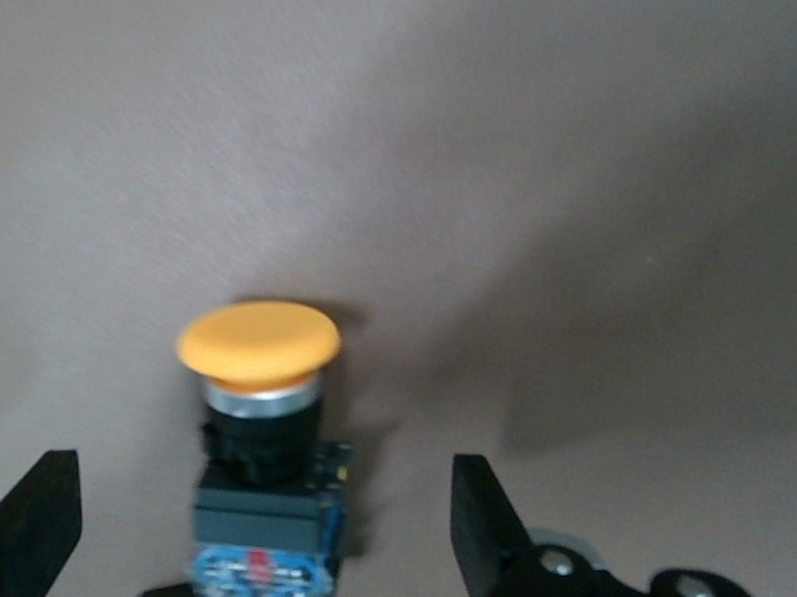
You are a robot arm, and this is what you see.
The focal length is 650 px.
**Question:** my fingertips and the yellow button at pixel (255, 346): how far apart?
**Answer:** 1.5 inches

